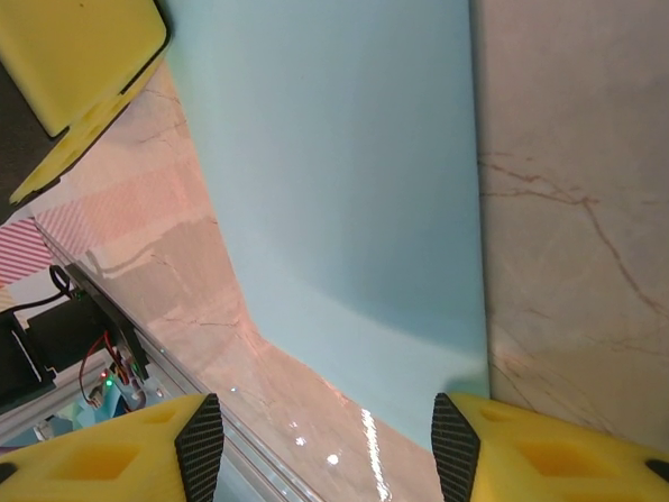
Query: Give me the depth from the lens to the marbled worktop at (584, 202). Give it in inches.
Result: 2.3 inches
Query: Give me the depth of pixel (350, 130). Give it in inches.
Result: 3.2 inches
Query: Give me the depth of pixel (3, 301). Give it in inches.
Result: 25.6 inches
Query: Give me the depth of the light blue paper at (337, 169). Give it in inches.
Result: 3.5 inches
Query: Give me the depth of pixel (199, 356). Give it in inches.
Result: 9.9 inches
